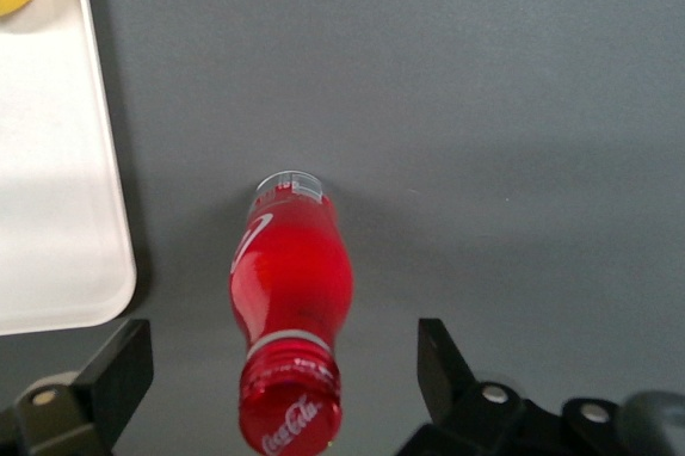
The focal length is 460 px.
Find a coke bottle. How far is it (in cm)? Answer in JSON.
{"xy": [290, 313], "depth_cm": 14.4}
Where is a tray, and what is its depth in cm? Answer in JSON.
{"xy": [6, 180], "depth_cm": 27.5}
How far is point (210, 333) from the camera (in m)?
0.303
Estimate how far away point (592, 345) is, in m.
0.322
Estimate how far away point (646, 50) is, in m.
0.285
